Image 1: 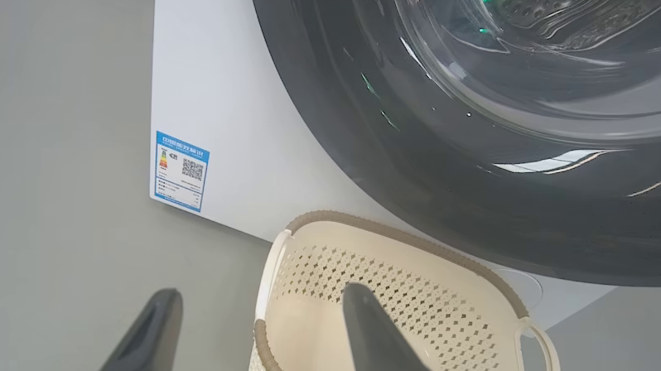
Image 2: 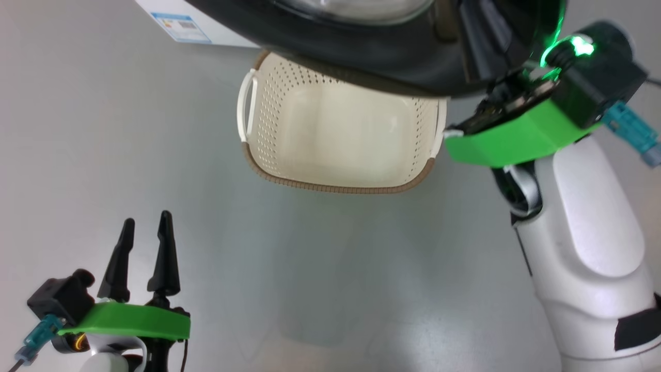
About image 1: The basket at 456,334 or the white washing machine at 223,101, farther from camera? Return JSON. {"value": "basket"}
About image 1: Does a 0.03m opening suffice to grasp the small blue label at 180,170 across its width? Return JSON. {"value": false}
